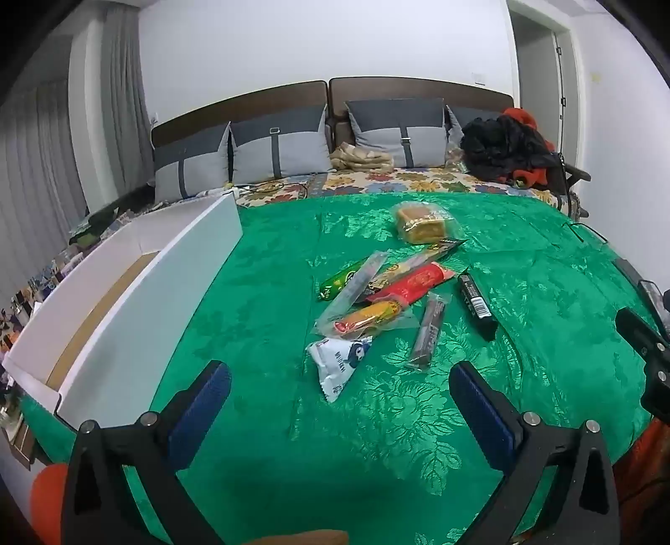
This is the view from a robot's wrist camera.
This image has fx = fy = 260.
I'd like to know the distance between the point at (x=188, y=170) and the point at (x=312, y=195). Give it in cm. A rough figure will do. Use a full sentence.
Between the point at (x=188, y=170) and the point at (x=312, y=195), the distance is 89 cm.
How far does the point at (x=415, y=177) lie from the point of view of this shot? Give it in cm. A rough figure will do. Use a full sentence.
The range from the camera to the point at (x=415, y=177) is 106 cm.
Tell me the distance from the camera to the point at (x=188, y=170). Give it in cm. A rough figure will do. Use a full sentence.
The point at (x=188, y=170) sits 121 cm from the camera.
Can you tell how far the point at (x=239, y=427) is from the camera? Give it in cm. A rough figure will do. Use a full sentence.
The point at (x=239, y=427) is at a depth of 19 cm.
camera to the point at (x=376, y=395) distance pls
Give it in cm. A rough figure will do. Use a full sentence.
The point at (x=376, y=395) lies at roughly 21 cm from the camera.
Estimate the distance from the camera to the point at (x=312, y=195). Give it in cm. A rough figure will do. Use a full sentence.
The depth of the point at (x=312, y=195) is 93 cm.
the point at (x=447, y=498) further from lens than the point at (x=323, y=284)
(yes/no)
No.
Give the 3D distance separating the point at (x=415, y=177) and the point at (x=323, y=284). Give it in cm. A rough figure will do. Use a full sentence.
Between the point at (x=415, y=177) and the point at (x=323, y=284), the distance is 97 cm.
